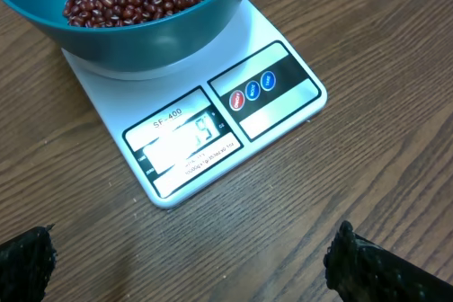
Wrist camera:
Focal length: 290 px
> In which lateral direction, left or right, does the bowl at pixel (146, 46) sit relative to the gripper?
Looks like left.
> If we only count the gripper's forward direction, how far is the scale at pixel (196, 112) from the fingertips?
5.0 inches in the pointing direction.
> how far till the fingertips are even with the bowl at pixel (146, 46)
Close to 3.4 inches.
> How much should the hand move up or down, in its own frame, to line up with the bowl at pixel (146, 46)?
Go 2.0 inches up.
